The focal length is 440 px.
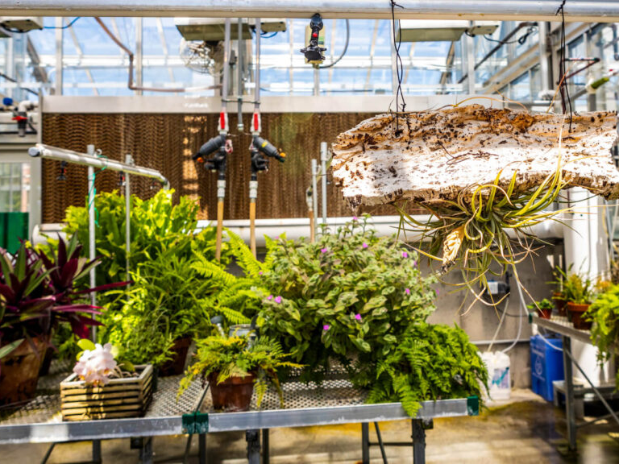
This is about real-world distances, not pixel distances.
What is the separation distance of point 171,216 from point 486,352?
3.00 m

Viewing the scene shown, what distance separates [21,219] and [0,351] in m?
2.74

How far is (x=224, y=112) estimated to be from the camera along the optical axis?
114 inches

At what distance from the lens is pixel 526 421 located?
11.4ft

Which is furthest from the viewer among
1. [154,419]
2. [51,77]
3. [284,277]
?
[51,77]

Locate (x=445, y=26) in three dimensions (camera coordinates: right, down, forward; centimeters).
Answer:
(105, -159, 342)

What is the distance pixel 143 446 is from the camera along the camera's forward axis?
1.68 meters

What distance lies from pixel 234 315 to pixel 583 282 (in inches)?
113

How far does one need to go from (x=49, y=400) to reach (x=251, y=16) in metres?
1.66

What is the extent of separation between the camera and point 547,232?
12.7 ft

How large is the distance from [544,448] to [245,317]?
245 centimetres

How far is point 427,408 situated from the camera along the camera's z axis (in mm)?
1668

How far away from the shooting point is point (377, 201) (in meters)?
0.78

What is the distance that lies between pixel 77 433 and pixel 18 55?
12.3 feet

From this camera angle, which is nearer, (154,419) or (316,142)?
(154,419)

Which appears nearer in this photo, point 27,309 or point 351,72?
point 27,309

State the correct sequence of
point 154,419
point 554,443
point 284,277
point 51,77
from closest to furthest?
1. point 154,419
2. point 284,277
3. point 554,443
4. point 51,77

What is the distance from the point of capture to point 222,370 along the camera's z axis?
63.0 inches

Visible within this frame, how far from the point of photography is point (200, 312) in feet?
6.83

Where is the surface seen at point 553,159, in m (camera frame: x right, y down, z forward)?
(0.44, -0.13, 0.80)

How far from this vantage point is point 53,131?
11.3ft

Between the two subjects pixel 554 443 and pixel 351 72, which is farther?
pixel 351 72

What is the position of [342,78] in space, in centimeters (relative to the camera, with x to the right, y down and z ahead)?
(30, -138, 396)
